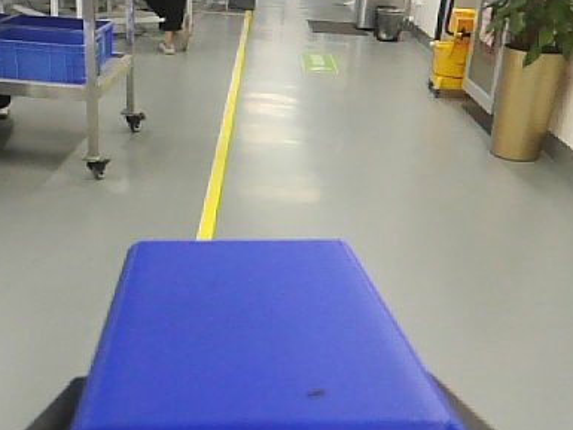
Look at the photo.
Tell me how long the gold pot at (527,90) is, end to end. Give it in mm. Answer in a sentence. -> Physically, the gold pot at (527,90) is about 472 mm in length.
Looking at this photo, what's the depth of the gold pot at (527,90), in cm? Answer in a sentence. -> Along the camera's viewing axis, the gold pot at (527,90) is 353.7 cm out.
